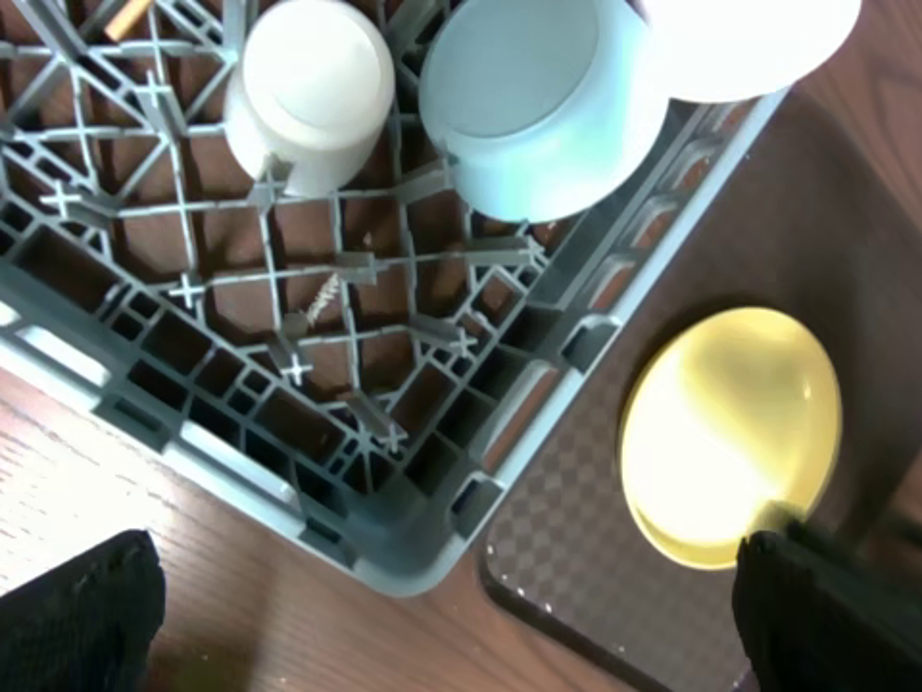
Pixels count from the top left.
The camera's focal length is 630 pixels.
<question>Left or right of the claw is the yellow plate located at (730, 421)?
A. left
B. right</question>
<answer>B. right</answer>
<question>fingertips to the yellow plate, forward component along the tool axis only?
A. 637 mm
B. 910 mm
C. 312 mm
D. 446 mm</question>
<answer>C. 312 mm</answer>
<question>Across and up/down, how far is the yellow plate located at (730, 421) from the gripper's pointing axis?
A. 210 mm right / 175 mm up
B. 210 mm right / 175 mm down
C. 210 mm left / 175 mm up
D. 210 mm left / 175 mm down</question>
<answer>B. 210 mm right / 175 mm down</answer>
